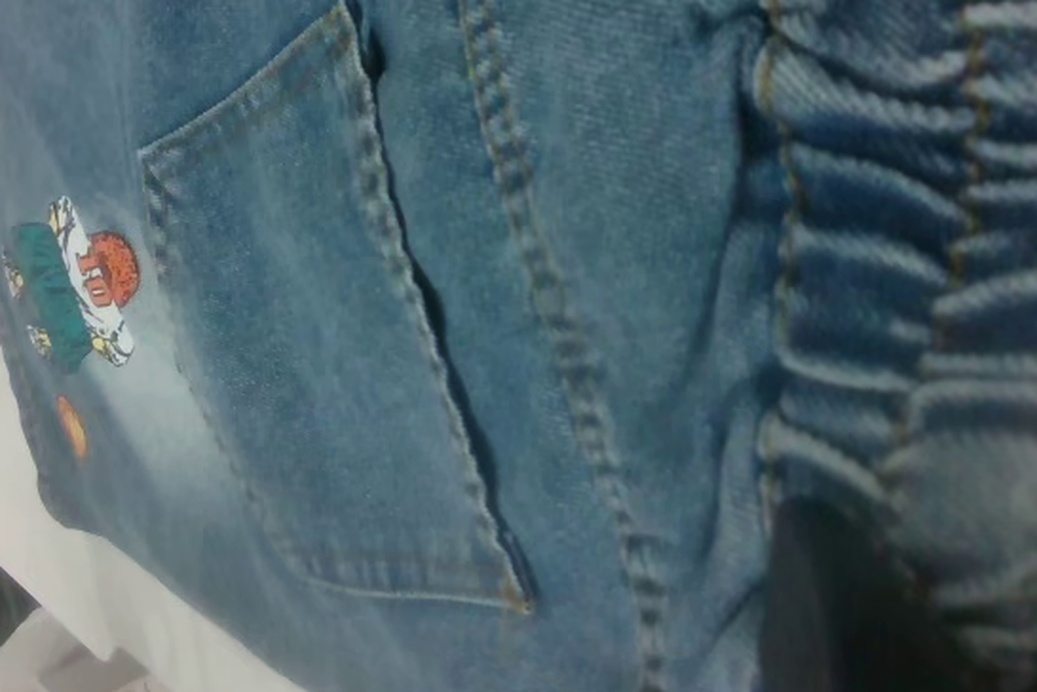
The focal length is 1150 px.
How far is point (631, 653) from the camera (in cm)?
19.2
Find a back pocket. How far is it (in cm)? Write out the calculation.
Pixel: (314, 365)
Edges: (237, 90), (386, 594)
Size in the image = sqrt((386 - 237)**2 + (594 - 90)**2) = 526 px
Actual size ~ 11.7 cm
Distance from the camera = focal length * actual size / size in the image = 1150 * 11.7 / 526 = 25.6 cm
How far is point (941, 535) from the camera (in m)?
0.12
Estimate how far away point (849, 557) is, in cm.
10.8
